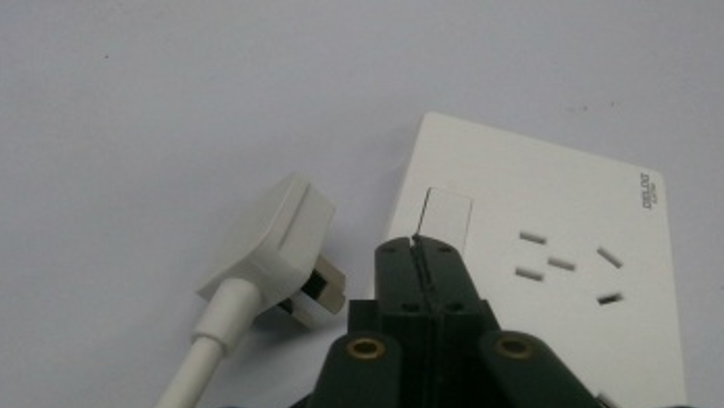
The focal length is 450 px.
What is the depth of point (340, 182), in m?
0.169
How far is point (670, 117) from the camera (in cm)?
20.4
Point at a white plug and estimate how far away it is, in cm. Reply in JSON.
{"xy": [269, 265], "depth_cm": 11.0}
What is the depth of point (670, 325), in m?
0.124
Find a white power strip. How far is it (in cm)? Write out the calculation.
Location: (548, 213)
Edge pixels: (421, 133), (677, 323)
Size in the image = √((677 - 421)² + (323 - 133)²) = 319 px
Real size ≈ 9.4 cm
Distance from the camera = focal length · real size / size in the image = 450 · 9.4 / 319 = 13.3 cm
